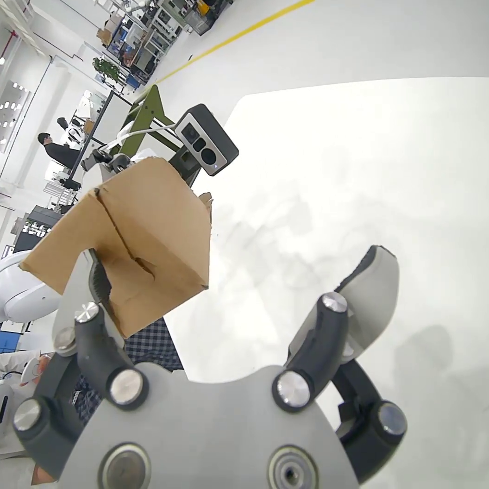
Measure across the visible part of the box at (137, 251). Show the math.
Real size ≈ 8.2 cm
Endpoints: (80, 199), (188, 298)
Size in the image = √((188 - 80)² + (298 - 199)²) = 147 px
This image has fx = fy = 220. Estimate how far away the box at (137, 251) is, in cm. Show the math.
Distance = focal length × real size / size in the image = 220 × 8.2 / 147 = 12.3 cm
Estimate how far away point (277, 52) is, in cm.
154.7
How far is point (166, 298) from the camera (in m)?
0.140
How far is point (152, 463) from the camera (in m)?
0.044
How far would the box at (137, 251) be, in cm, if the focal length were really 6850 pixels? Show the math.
Distance = focal length × real size / size in the image = 6850 × 8.2 / 147 = 382.1 cm
